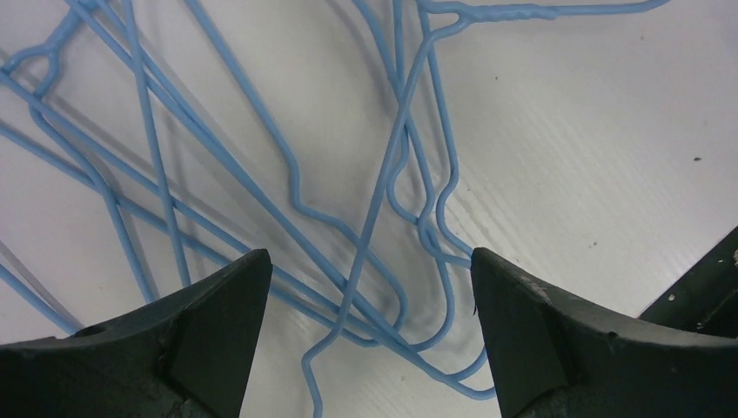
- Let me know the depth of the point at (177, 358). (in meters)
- Depth: 0.079 meters.
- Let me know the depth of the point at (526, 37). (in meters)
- Depth: 0.180 meters.
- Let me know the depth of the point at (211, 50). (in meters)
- Depth: 0.170 meters.
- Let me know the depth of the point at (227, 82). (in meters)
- Depth: 0.171 meters.
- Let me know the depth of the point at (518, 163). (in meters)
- Depth: 0.182 meters.
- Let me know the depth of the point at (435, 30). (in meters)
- Depth: 0.177 meters.
